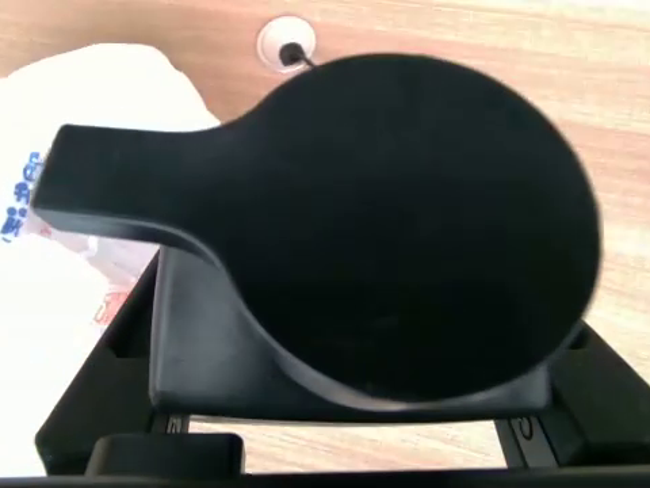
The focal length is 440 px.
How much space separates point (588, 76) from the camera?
405 millimetres

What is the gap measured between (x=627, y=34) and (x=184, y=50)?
0.411 metres

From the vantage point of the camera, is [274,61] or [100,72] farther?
[274,61]

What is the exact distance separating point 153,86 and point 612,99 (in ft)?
1.282

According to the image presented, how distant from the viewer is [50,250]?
32.3cm

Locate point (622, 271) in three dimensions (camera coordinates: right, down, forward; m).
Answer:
(0.247, 0.023, 0.384)

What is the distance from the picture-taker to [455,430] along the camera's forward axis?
371mm

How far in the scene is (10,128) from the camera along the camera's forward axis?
353 millimetres

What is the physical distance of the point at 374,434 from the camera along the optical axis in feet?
1.219

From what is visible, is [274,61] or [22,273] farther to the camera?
[274,61]

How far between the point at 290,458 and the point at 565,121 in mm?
380

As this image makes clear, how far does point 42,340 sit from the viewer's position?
12.08 inches

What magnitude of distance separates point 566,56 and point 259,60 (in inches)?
11.09

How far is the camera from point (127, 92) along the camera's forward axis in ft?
1.020

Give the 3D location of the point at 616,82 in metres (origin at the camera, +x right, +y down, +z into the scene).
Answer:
(0.256, -0.143, 0.404)

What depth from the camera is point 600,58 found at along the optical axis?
1.335 ft

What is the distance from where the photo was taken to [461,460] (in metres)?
0.369

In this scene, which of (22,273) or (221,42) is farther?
(221,42)

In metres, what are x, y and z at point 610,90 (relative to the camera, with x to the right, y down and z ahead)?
(0.250, -0.136, 0.403)

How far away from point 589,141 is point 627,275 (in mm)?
119

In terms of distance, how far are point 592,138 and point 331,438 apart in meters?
0.344
